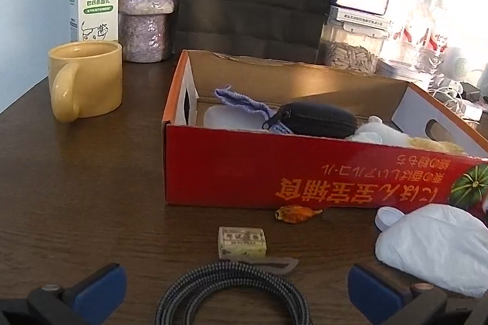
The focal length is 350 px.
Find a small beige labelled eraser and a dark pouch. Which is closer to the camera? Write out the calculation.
Small beige labelled eraser: pixel (235, 240), depth ≈ 23.3 cm
Dark pouch: pixel (303, 118), depth ≈ 29.7 cm
Depths: 23.3 < 29.7
Closer to the camera: small beige labelled eraser
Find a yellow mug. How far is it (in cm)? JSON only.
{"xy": [85, 72], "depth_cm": 35.4}
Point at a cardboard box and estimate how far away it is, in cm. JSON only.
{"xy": [243, 169], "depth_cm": 25.6}
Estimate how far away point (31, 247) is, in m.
0.22
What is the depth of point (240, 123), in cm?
31.3
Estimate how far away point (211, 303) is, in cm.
20.3
